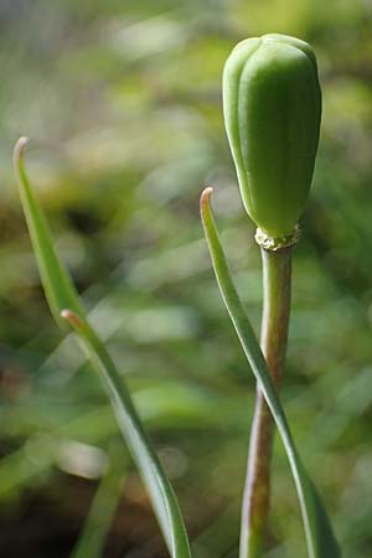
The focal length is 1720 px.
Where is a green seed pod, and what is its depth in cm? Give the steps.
Pixel: (273, 127)
Opposite edges: (270, 35), (275, 236)
Apparent span = √((275 − 270)² + (236 − 35)²) = 201 px
Physical span ≈ 2.8 cm
Depth = focal length × physical span / apparent span = 1720 × 2.8 / 201 = 24.0 cm
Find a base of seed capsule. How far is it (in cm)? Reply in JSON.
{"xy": [277, 241], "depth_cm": 24.7}
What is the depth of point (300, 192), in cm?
24.4
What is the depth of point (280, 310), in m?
0.255
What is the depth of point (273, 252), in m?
0.248
